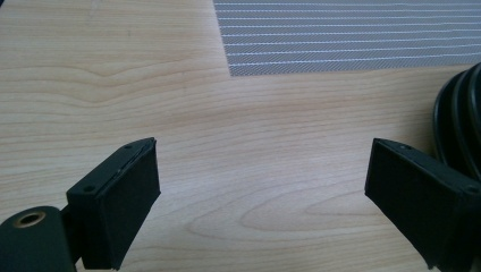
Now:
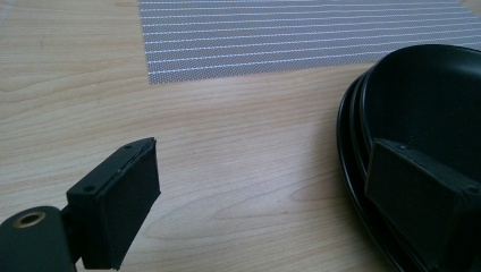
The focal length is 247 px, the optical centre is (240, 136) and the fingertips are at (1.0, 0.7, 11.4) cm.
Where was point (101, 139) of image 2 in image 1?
[190, 127]
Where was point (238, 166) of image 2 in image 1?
[325, 162]
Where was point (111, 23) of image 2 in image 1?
[189, 15]
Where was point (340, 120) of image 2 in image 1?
[437, 122]
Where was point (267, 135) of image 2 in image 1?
[350, 134]
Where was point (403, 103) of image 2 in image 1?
out of view
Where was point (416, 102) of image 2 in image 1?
out of view
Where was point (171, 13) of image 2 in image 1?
[245, 7]
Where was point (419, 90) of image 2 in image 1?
out of view
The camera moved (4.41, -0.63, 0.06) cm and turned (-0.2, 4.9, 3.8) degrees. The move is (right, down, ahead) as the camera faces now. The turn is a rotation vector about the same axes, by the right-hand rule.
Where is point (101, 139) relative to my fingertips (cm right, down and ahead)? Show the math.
Same point in image 1: (190, 127)
Lens distortion: small
Corrected for the turn = (190, 127) rotated by (0.2, -4.9, -3.8) degrees = (167, 130)
Shift in x = 167 - 101 = 66 px
Pixels from centre = 167 - 240 = -73 px
Depth = (focal length * move right - pixels from centre * move ahead) / shift = (247 * 4.41 - (-73) * 0.06) / 66 = (1089.27 - (-4.38)) / 66 = 1093.65 / 66 = 16.6 cm
Right of the camera ~ -9.5 cm
Down from the camera ~ 0.3 cm
From the fingertips = (right, down, depth) - fingertips = (-9.5, 0.3, 16.6) - (1.0, 0.7, 11.4) = (-10.5, -0.4, 5.2) cm
Would the fingertips close on that exact spot? no
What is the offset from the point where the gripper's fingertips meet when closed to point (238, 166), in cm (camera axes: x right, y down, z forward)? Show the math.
Same point in image 1: (325, 162)
Lens distortion: small
Corrected for the turn = (325, 162) rotated by (0.2, -4.9, -3.8) degrees = (303, 156)
Shift in x = 303 - 238 = 65 px
Pixels from centre = 303 - 240 = 63 px
Depth = (focal length * move right - pixels from centre * move ahead) / shift = (247 * 4.41 - 63 * 0.06) / 65 = (1089.27 - 3.78) / 65 = 1085.49 / 65 = 16.7 cm
Right of the camera = (x - centre x) * depth / focal length = (238 - 240) * 16.7 / 247 = -0.1 cm
Down from the camera = (y - centre y) * depth / focal length = (166 - 136) * 16.7 / 247 = 2.0 cm
From the fingertips = (right, down, depth) - fingertips = (-0.1, 2.0, 16.7) - (1.0, 0.7, 11.4) = (-1.1, 1.3, 5.3) cm
Would the fingertips close on that exact spot? no
